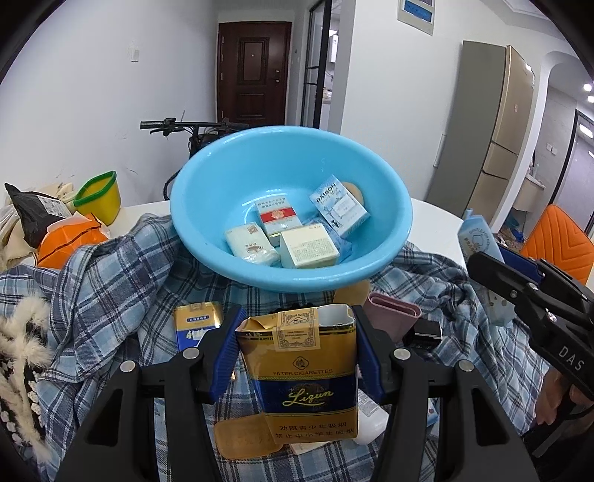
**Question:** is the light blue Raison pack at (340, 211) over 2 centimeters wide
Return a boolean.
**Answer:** true

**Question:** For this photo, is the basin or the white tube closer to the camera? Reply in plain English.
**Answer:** That would be the white tube.

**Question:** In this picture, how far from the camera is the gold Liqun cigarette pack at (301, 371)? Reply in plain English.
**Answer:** That's 9.4 centimeters.

